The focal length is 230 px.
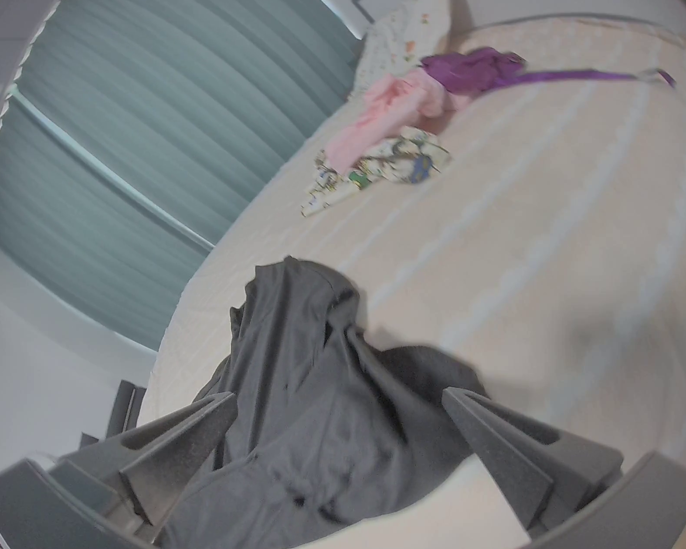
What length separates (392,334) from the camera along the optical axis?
0.178 meters

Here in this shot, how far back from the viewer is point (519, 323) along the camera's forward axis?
11.9cm

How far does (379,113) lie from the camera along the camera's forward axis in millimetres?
305

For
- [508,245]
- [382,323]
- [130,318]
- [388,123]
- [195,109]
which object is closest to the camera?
[508,245]

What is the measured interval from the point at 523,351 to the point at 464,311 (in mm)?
49

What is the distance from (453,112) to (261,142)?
138.3cm

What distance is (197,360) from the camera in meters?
0.453

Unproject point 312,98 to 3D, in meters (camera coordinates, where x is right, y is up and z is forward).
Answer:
(-0.191, 1.162, 1.265)

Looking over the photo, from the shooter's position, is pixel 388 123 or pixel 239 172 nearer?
pixel 388 123

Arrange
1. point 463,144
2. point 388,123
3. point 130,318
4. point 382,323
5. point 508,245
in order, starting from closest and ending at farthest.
point 508,245 < point 382,323 < point 463,144 < point 388,123 < point 130,318

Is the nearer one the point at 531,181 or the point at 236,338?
the point at 531,181

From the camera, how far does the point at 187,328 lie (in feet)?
2.283

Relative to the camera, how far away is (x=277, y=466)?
15.7 cm

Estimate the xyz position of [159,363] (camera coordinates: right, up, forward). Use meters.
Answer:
(-0.838, -0.403, 0.801)

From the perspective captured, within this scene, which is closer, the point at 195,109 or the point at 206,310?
the point at 206,310

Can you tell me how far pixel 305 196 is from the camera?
0.538 meters

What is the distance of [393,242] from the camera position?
0.237 m

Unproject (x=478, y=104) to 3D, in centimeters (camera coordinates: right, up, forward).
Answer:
(21.4, 26.7, 27.4)

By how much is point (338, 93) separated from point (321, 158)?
4.359 ft

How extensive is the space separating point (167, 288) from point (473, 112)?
2.262 meters

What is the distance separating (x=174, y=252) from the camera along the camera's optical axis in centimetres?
151.8

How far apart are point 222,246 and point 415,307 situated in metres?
1.138

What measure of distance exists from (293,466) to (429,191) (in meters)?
0.304
